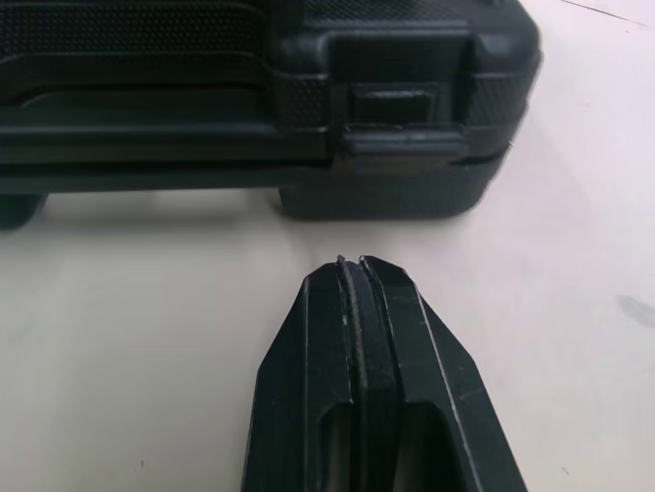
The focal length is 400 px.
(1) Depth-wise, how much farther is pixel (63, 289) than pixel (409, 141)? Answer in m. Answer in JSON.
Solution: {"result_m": 0.027}
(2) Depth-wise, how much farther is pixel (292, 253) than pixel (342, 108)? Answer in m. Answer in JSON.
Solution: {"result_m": 0.034}
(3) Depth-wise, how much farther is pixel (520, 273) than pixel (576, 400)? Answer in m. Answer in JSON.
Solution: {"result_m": 0.021}
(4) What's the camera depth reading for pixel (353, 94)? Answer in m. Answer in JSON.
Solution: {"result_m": 0.087}
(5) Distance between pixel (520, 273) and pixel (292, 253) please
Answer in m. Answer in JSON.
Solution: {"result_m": 0.070}
